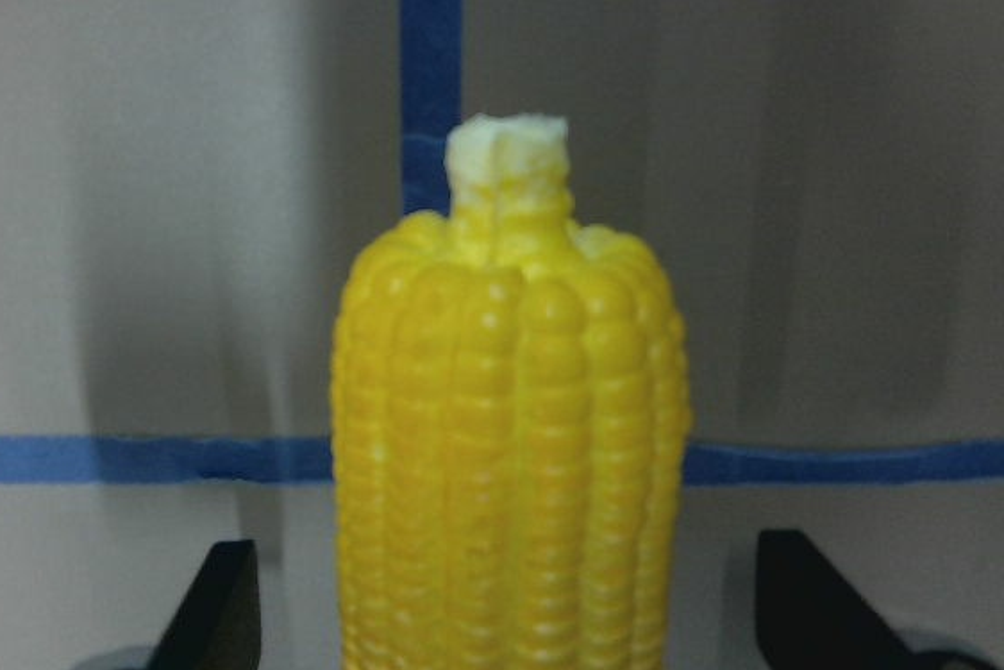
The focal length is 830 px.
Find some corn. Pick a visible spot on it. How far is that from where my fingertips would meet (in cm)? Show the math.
Where the fingertips would meet: at (501, 556), depth ≈ 16.0 cm
Corn: at (513, 411), depth ≈ 10.3 cm
Forward = object depth - fingertip depth = 10.3 - 16.0 = -5.7 cm
Right of the fingertips ≈ -0.3 cm
Down from the fingertips ≈ -3.8 cm
Total distance = √(forward² + right² + down²) = √((-5.7)² + (-0.3)² + (-3.8)²) = 6.9 cm
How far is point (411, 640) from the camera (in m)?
0.114
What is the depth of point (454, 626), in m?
0.111
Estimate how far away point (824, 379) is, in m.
0.151
